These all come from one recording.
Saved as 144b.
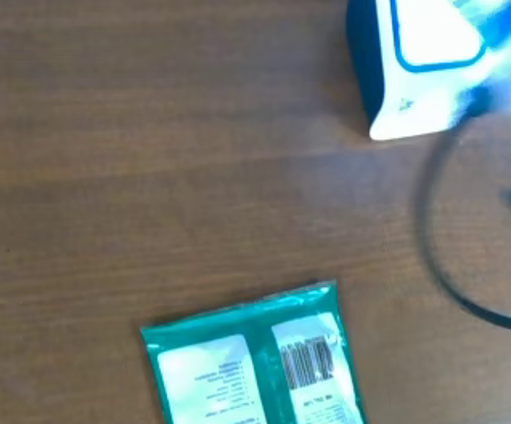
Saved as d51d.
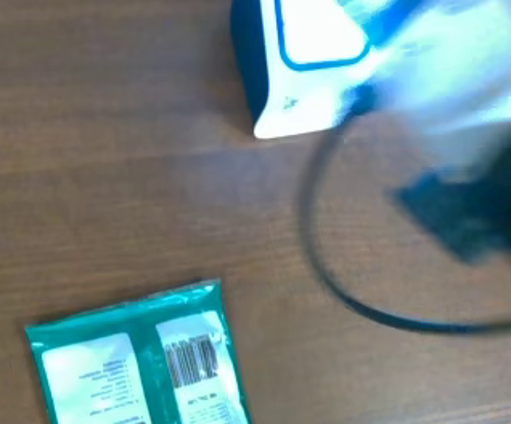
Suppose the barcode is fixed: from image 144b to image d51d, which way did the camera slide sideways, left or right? right
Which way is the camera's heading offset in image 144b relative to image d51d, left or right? left
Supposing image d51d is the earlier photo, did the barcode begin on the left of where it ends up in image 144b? yes
